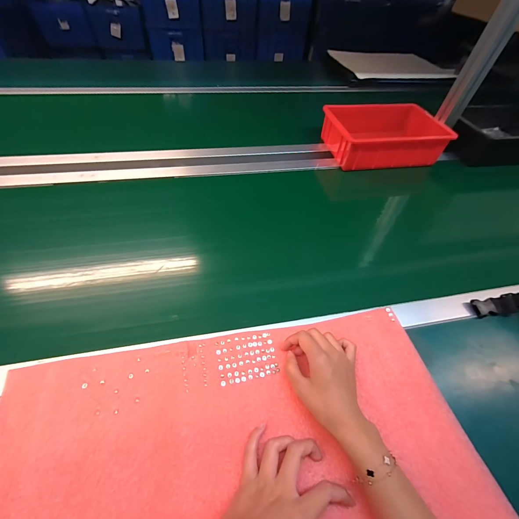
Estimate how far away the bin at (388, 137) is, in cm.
71.9
